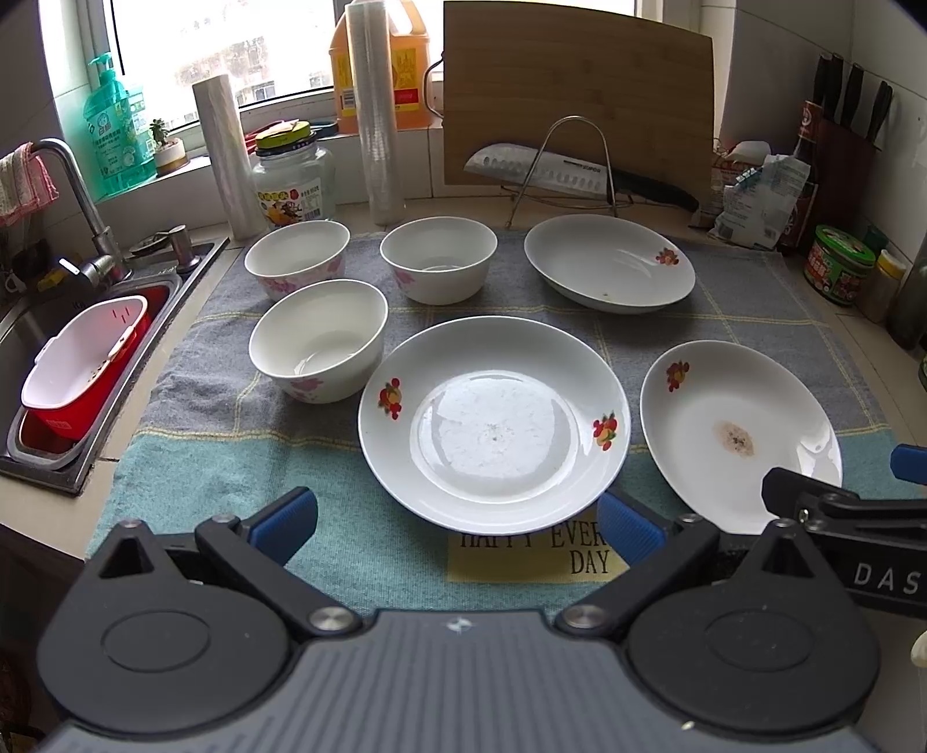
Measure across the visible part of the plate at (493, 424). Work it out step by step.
Real span: about 17.6 cm
Edge pixels: (358, 425), (630, 425)
Span in the image = 630 - 358 = 272 px
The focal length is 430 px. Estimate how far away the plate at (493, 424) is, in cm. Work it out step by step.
Distance from the camera = focal length * real span / span in the image = 430 * 17.6 / 272 = 27.8 cm
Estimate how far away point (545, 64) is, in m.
0.402
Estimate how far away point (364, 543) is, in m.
0.245
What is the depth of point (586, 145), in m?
0.448
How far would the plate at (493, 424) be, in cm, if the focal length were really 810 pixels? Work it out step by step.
Distance from the camera = focal length * real span / span in the image = 810 * 17.6 / 272 = 52.4 cm
